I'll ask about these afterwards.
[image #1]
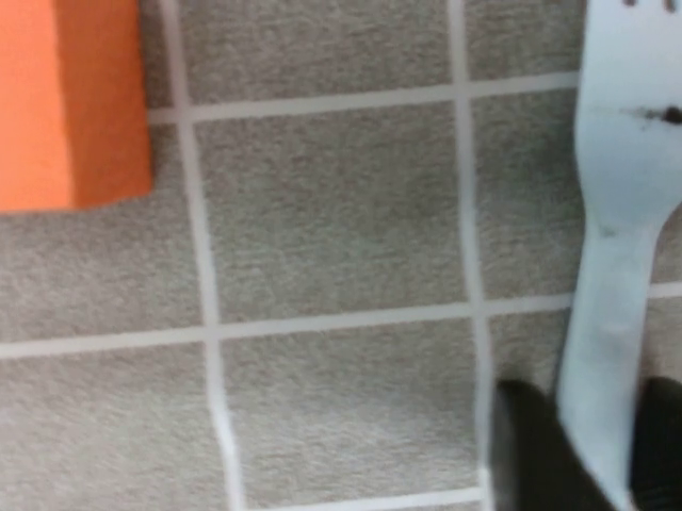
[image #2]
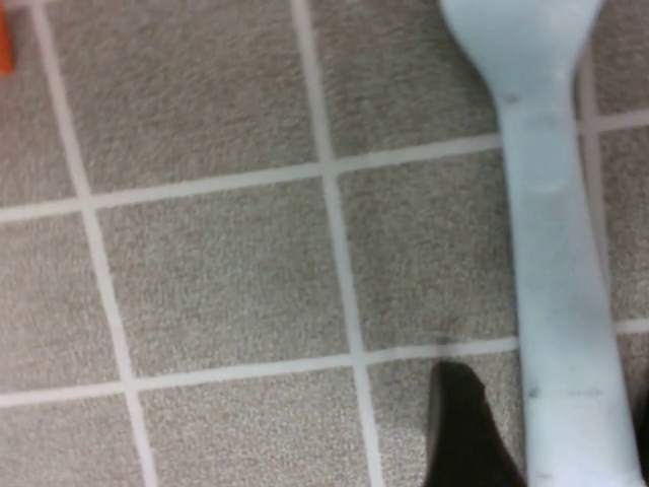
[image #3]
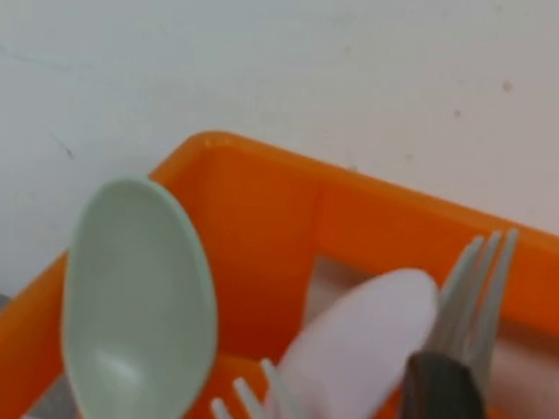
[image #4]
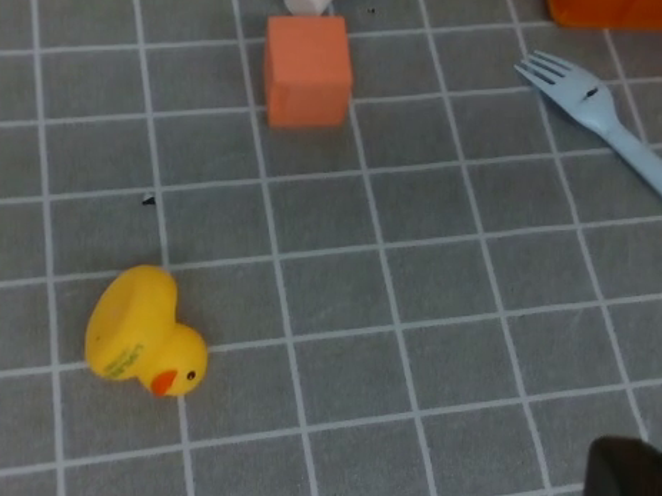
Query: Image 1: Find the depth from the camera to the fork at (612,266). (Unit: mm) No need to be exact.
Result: 115 mm
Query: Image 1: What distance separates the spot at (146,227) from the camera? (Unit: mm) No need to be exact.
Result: 120 mm
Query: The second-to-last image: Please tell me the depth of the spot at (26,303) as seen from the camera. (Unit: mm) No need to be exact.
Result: 195 mm
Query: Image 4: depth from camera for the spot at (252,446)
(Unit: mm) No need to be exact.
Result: 356 mm
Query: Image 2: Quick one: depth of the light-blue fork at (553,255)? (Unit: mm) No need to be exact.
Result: 109 mm
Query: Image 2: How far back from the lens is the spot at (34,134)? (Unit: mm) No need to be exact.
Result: 127 mm
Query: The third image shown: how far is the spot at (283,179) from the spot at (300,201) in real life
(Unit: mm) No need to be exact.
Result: 8 mm
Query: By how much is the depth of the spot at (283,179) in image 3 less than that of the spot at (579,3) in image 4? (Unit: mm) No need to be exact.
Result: 217 mm
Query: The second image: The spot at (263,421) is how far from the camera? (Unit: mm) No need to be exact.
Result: 135 mm
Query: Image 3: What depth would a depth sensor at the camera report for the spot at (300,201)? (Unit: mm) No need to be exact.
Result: 239 mm
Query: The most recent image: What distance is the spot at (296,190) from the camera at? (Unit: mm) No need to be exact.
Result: 411 mm
